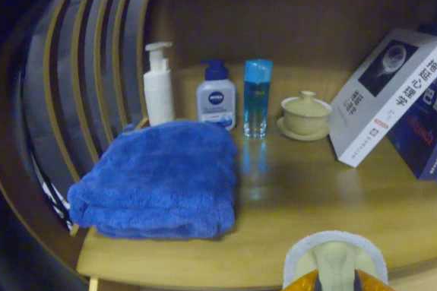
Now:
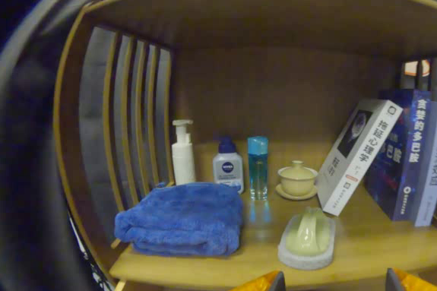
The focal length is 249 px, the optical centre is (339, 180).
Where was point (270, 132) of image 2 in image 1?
[274, 54]
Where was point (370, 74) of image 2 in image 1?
[407, 5]
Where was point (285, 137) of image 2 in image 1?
[291, 61]
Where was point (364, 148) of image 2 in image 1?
[404, 90]
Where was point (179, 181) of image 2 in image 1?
[153, 118]
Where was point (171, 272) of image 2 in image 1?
[148, 264]
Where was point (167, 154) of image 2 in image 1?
[138, 87]
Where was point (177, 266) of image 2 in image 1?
[155, 254]
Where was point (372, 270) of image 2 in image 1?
[397, 255]
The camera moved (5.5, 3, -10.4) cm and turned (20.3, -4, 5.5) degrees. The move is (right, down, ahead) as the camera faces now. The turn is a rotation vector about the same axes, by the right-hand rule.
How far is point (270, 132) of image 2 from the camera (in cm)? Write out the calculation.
Same point in image 1: (274, 54)
Lens distortion: too large to triangulate
Estimated depth ≈ 54.3 cm
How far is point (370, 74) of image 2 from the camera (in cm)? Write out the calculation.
Same point in image 1: (407, 5)
Lens distortion: too large to triangulate
Estimated depth ≈ 55.5 cm
